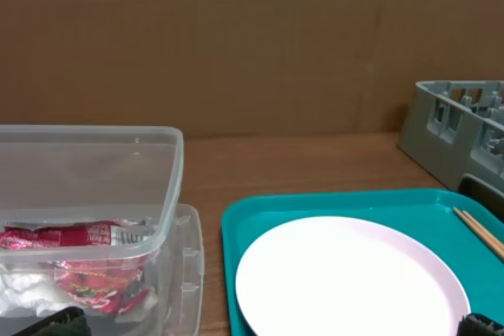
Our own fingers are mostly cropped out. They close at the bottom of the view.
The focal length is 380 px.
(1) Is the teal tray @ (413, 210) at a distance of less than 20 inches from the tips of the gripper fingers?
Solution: yes
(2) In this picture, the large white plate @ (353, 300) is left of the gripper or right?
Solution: Right!
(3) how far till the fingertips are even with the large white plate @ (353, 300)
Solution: 7.0 inches from the fingertips.
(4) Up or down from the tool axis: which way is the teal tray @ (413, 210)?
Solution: For pointing at the teal tray @ (413, 210), the required vertical shift in the end effector's frame is down.
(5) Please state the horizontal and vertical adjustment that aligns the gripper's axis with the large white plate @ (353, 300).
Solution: Move the gripper 2.6 inches to the right and 5.9 inches down.
